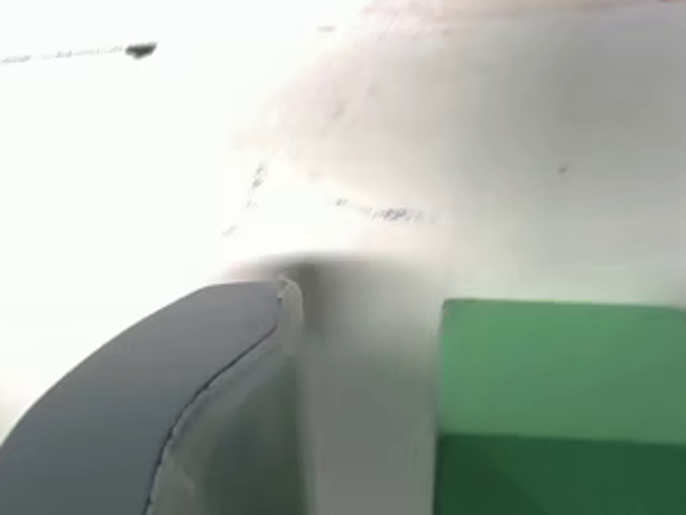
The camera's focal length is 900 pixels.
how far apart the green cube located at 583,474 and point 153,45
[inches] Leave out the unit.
3.6
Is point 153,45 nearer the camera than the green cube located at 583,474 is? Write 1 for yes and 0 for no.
0
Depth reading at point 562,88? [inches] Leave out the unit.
5.5
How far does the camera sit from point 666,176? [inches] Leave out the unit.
5.7
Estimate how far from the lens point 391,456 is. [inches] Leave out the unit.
6.7
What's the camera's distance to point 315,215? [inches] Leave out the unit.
6.0
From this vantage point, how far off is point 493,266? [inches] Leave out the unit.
6.0
